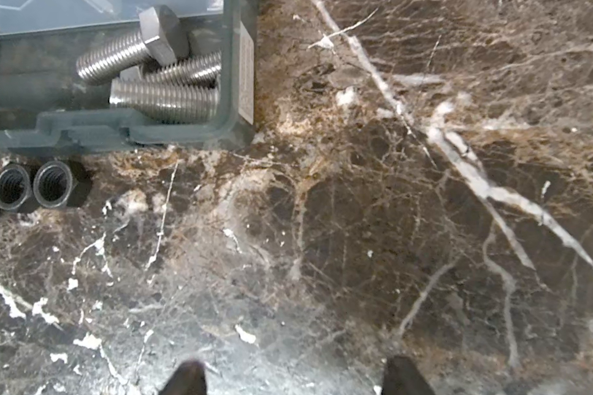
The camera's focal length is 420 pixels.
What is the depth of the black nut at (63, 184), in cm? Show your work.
True size ≈ 2.6 cm
Opposite edges: (34, 184), (91, 184)
Size in the image = 91 - 34 = 57 px
Distance from the camera = focal length × true size / size in the image = 420 × 2.6 / 57 = 19.2 cm
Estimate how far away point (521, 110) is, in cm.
17.0
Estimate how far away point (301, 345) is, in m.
0.169
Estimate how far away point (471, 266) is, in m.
0.163
